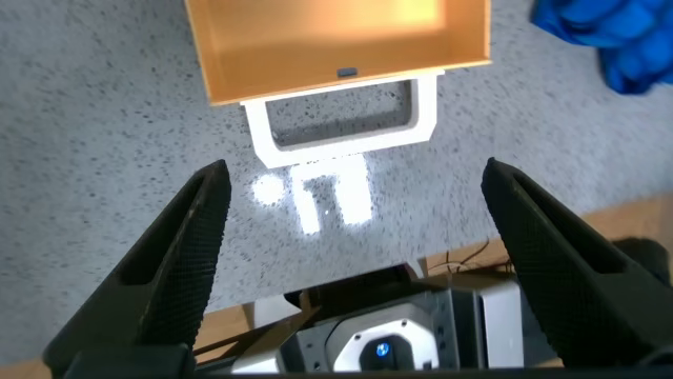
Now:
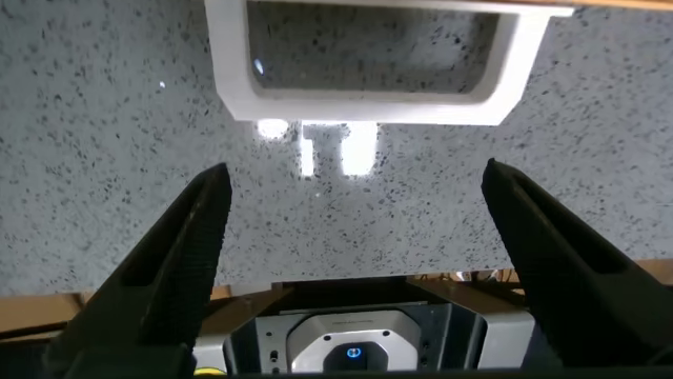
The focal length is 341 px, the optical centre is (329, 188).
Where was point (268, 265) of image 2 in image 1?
[301, 274]
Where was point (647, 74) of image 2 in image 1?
[517, 90]
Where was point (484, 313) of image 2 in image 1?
[478, 289]
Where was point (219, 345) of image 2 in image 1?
[272, 358]
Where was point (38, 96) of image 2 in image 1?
[141, 180]
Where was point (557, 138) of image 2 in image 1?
[477, 141]
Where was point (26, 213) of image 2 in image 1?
hidden
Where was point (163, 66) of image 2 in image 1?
[216, 146]
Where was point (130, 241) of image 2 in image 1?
hidden
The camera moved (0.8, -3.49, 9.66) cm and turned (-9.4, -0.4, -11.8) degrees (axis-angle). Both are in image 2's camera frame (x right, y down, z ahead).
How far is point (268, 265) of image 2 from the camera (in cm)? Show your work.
Match in image 1: (301, 274)
Lens distortion: small
Without the rotation = (301, 274) rotated by (9.4, 0.4, 11.8) degrees = (293, 210)
Parallax in y = 210 - 265 = -55 px
Pixels from centre = 210 - 188 = 22 px
Depth = (focal length · move down - pixels from centre · move ahead) / parallax = (341 · (-3.49) - 22 · 9.66) / (-55) = (-1190.09 - 212.52) / (-55) = -1402.61 / (-55) = 25.5 cm
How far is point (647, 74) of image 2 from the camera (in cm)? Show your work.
Match in image 1: (517, 90)
Lens distortion: small
Without the rotation = (517, 90) rotated by (9.4, 0.4, 11.8) degrees = (553, 70)
Parallax in x = 553 - 647 = -94 px
Pixels from centre = 553 - 329 = 224 px
Depth = (focal length · move right - pixels from centre · move ahead) / parallax = (341 · 0.8 - 224 · 9.66) / (-94) = (272.8 - 2163.84) / (-94) = -1891.04 / (-94) = 20.1 cm
